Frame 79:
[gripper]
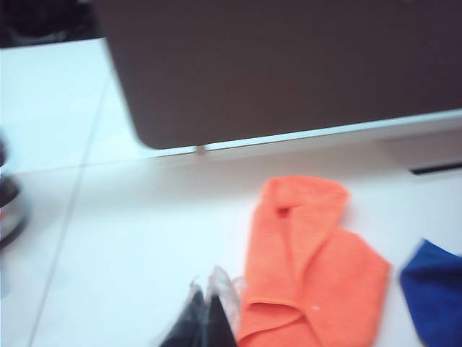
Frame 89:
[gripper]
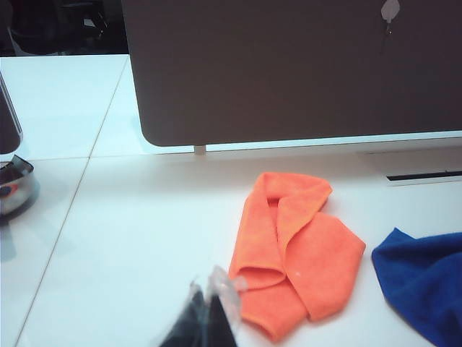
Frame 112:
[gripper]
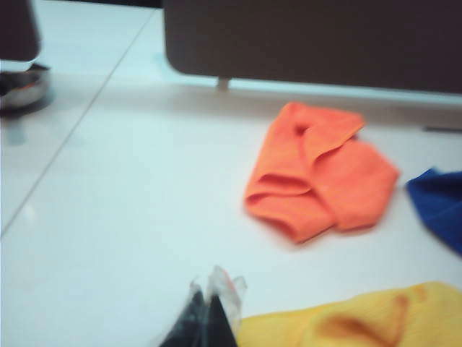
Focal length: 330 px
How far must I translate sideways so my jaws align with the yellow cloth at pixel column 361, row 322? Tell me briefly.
Best guess: 86 mm to the right.
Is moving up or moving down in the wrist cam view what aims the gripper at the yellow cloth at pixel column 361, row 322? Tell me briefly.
Nudge it down.
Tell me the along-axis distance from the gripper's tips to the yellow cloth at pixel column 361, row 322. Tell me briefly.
Around 72 mm forward.
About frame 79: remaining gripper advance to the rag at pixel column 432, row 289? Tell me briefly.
188 mm forward.
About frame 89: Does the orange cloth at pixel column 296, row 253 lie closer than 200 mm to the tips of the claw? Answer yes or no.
no
